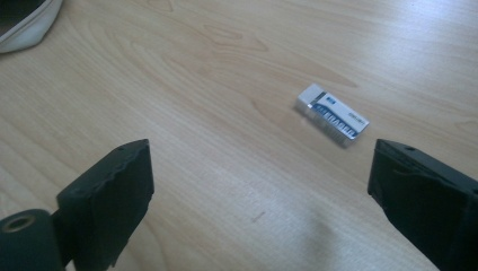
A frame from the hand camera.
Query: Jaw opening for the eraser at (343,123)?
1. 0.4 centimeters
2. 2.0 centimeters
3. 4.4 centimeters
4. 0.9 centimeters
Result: 2. 2.0 centimeters
